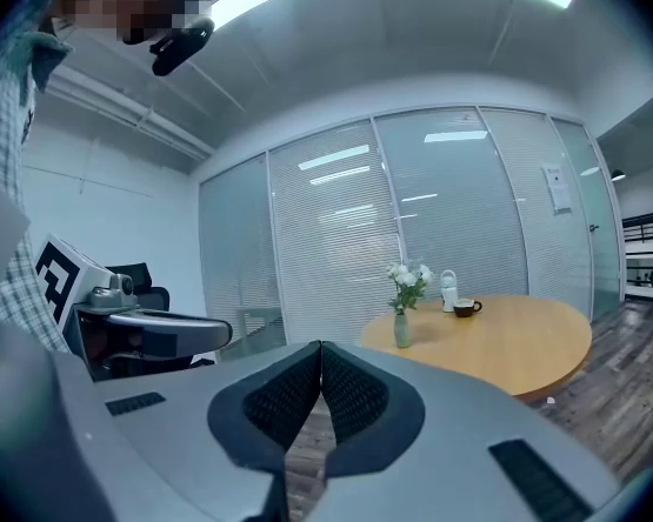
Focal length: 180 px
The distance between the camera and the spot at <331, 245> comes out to 146 centimeters.
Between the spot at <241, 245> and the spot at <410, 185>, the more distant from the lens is the spot at <241, 245>.
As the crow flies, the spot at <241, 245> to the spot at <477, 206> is 215 centimeters.
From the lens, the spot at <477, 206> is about 113 centimeters away.
